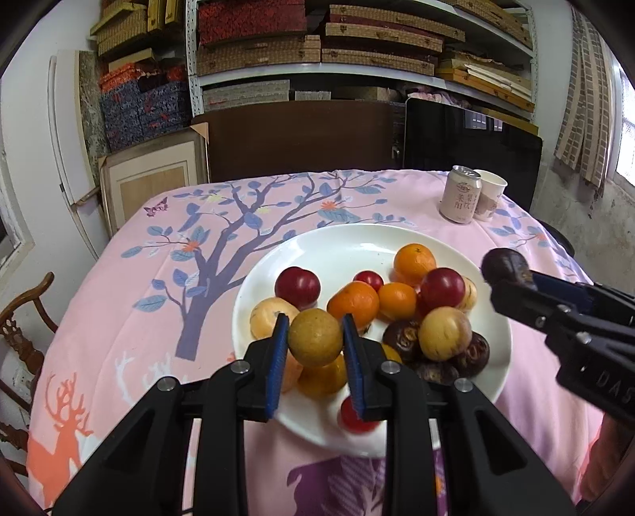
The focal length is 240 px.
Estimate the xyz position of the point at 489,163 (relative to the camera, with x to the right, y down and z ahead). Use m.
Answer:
(0.903, -0.502, 0.938)

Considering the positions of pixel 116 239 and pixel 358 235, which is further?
pixel 116 239

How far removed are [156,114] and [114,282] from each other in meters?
1.091

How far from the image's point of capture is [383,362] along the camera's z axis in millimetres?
79

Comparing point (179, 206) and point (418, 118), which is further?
point (418, 118)

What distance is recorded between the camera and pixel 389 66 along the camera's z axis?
77.9 cm

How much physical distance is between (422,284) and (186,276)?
0.264m

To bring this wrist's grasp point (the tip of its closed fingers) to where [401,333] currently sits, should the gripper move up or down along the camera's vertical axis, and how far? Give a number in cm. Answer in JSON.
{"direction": "down", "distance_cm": 2.2}

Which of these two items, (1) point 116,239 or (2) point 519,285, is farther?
(1) point 116,239

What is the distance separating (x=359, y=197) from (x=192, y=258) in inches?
11.55

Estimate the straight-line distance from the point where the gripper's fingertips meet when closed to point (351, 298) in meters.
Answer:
0.066

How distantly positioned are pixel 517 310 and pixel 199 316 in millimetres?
267

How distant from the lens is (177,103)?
852 millimetres

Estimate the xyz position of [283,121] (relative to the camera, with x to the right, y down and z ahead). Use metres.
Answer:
(-0.129, -0.595, 0.908)

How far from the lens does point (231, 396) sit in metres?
0.064

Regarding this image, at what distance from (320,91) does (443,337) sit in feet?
3.655

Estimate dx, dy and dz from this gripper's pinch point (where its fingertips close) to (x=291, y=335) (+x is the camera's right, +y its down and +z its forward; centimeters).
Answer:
(-1.0, 0.0, -2.1)

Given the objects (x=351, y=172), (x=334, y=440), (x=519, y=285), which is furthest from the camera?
(x=351, y=172)

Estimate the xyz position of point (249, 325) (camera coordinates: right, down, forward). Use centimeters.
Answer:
(-5.4, 5.3, 19.4)

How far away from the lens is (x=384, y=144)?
0.986m

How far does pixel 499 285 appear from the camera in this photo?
0.346 ft

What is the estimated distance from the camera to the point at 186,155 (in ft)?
2.926

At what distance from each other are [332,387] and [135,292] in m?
0.263

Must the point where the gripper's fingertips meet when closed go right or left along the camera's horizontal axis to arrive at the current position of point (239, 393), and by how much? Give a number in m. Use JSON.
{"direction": "left", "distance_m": 0.024}

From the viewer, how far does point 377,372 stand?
0.075m

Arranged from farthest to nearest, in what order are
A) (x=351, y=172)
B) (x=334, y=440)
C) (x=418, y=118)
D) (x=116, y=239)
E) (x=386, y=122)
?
1. (x=386, y=122)
2. (x=418, y=118)
3. (x=351, y=172)
4. (x=116, y=239)
5. (x=334, y=440)

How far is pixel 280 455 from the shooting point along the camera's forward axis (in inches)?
5.28
